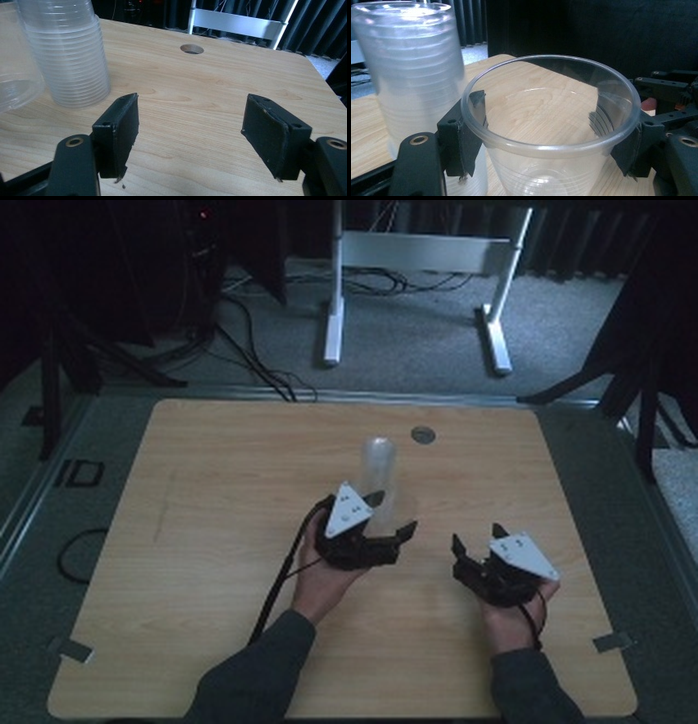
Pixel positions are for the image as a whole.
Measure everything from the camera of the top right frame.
<question>20 inches: is pixel (658, 54) farther than that from the camera?
A. No B. Yes</question>
<answer>B</answer>
<question>I need the actual distance from pixel (631, 72) to pixel (412, 96), not the on-screen one.
A. 85.7 inches B. 46.6 inches C. 157.9 inches D. 25.3 inches</question>
<answer>B</answer>
<question>How much farther from the camera is pixel (474, 15) than pixel (561, 17)?
A. 72.1 inches B. 40.5 inches</question>
<answer>B</answer>
<question>Check: pixel (631, 72) nearer than 20 inches to camera?
A. Yes B. No</question>
<answer>B</answer>
<question>Estimate the true distance between pixel (658, 54) and pixel (474, 15).
A. 81.3 inches B. 37.4 inches</question>
<answer>A</answer>
<question>I need to know: is pixel (395, 114) over 1.8 inches from the camera?
A. Yes B. No</question>
<answer>A</answer>
<question>I'm checking: pixel (412, 96) further than 6 inches from the camera?
A. No B. Yes</question>
<answer>A</answer>
<question>How far off is pixel (649, 104) from whoever took this picture?
A. 3.4 inches B. 5.3 inches C. 12.8 inches D. 8.2 inches</question>
<answer>D</answer>
